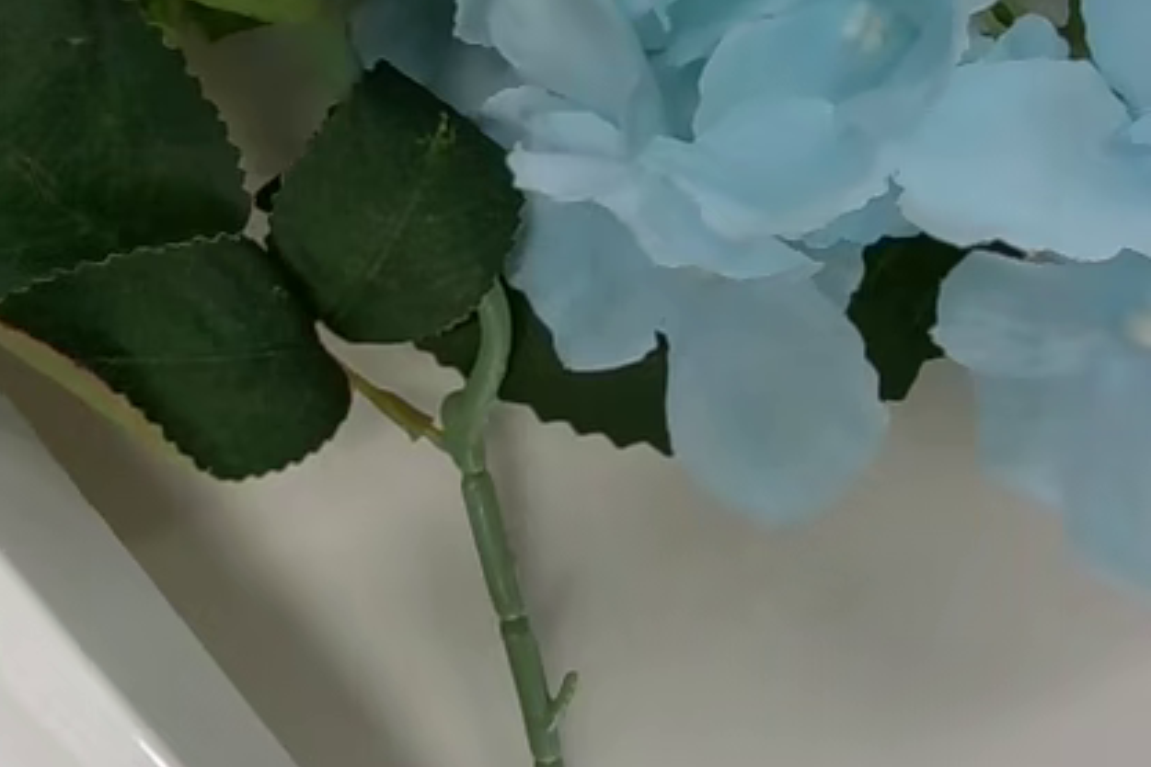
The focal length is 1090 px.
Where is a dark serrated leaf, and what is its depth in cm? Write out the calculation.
Location: (224, 351)
Edges: (138, 408), (258, 246)
Apparent size = √((258 − 138)² + (408 − 246)²) = 202 px
True size ≈ 2.6 cm
Depth = focal length × true size / apparent size = 1090 × 2.6 / 202 = 14.0 cm
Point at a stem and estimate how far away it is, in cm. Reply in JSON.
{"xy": [462, 417], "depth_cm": 16.8}
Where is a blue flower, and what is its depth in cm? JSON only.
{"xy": [1061, 382], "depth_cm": 11.6}
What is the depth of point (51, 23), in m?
0.117
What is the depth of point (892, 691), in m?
0.214
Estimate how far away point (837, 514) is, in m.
0.201
